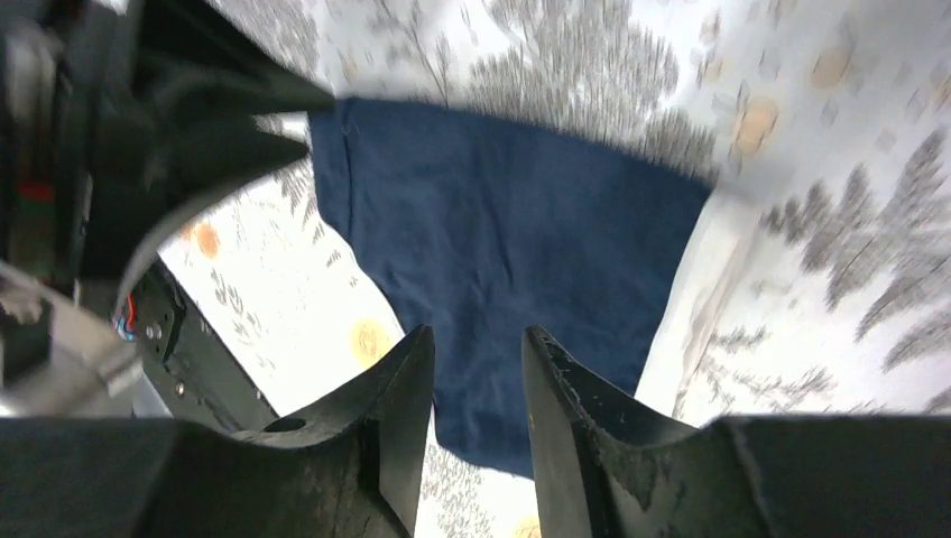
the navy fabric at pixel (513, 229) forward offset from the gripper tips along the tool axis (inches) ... 3
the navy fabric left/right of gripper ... right
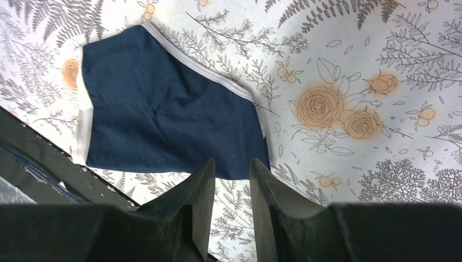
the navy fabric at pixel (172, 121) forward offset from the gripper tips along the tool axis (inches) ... 4
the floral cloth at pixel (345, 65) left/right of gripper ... right
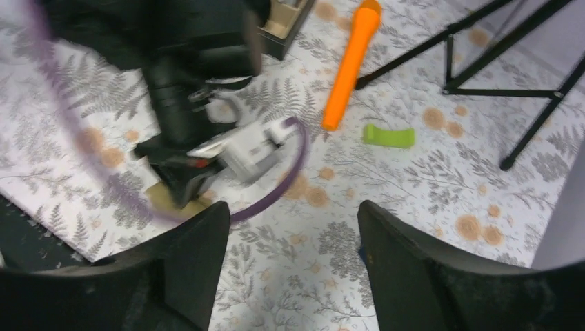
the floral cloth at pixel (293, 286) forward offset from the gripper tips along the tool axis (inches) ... 2
